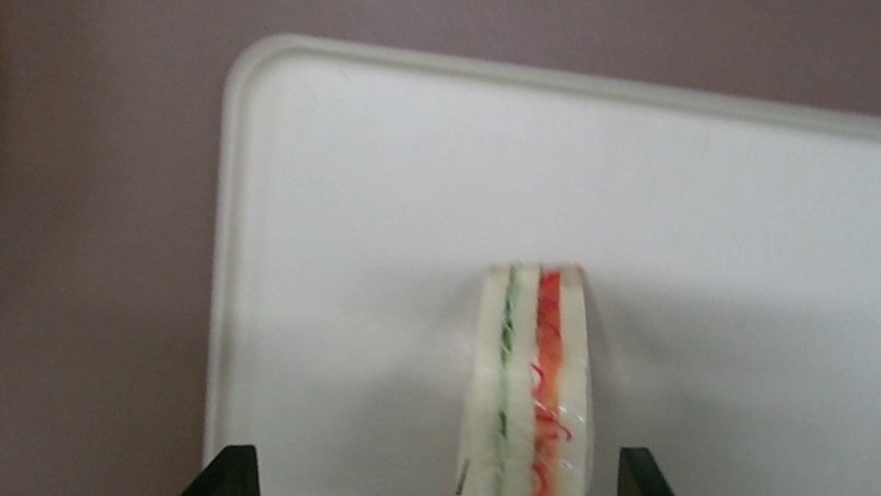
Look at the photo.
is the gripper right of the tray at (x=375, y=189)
Yes.
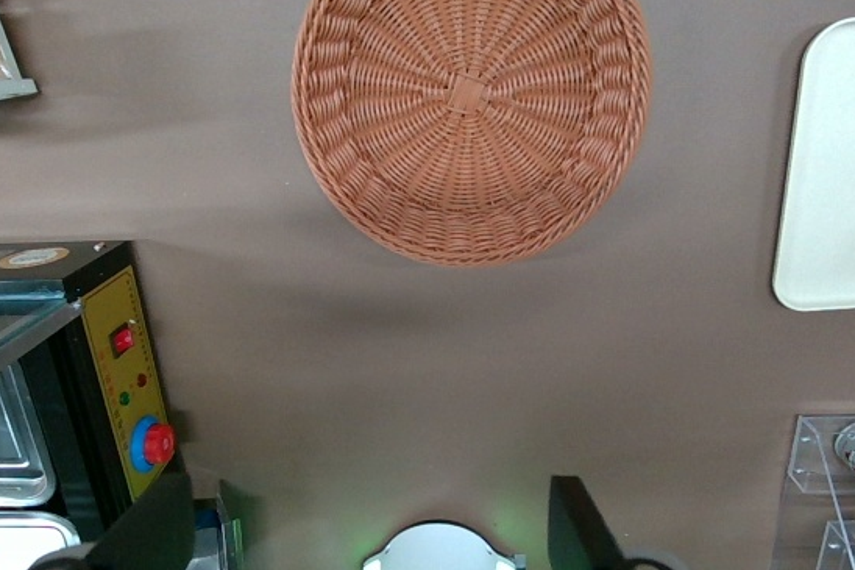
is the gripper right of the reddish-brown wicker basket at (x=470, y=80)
No.
